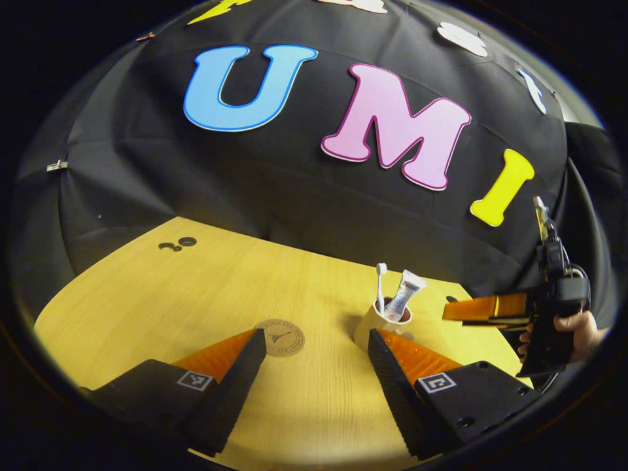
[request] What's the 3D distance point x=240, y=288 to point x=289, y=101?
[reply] approximately 49.0 cm
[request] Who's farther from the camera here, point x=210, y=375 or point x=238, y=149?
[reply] point x=238, y=149
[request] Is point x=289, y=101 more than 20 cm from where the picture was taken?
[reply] yes
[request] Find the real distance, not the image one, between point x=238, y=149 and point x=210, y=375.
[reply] approximately 53.3 cm
